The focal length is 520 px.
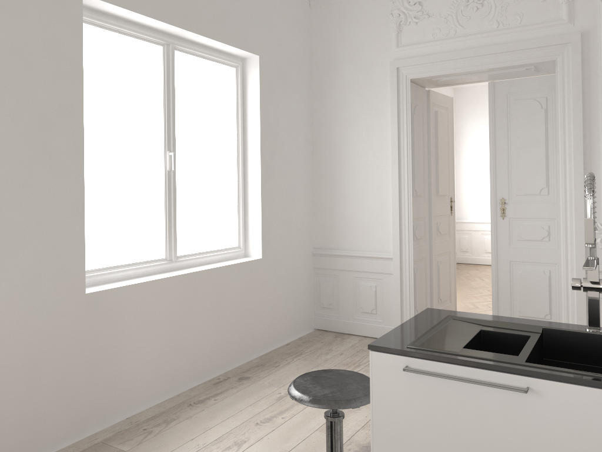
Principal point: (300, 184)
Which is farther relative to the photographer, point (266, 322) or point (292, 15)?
point (292, 15)

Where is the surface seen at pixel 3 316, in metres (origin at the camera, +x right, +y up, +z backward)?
(-1.52, -0.67, -2.66)

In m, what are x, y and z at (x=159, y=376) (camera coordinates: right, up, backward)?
(-0.96, -1.31, -3.53)

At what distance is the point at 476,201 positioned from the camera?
9.54 metres

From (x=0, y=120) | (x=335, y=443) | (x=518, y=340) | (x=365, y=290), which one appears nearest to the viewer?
(x=518, y=340)

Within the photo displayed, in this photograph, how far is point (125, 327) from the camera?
3297 millimetres

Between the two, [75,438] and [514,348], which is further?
[75,438]

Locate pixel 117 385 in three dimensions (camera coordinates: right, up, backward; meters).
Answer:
(-1.14, -1.25, -3.24)

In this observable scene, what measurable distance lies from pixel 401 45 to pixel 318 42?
91 cm

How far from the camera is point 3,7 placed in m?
2.68

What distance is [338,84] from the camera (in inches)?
203

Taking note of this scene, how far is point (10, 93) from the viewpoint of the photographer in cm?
271

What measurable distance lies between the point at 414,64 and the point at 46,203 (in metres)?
3.26

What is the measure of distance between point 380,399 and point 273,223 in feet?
9.87

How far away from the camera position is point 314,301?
208 inches

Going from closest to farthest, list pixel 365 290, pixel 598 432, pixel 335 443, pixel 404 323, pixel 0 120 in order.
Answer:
pixel 598 432 < pixel 404 323 < pixel 335 443 < pixel 0 120 < pixel 365 290

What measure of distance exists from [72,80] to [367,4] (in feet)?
9.85

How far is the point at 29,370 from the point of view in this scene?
2763 millimetres

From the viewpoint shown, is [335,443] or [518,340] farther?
[335,443]

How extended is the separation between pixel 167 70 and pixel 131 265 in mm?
1443

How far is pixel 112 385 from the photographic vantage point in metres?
3.21

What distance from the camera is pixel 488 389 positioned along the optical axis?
1.56 meters

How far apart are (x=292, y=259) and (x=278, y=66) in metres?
1.81
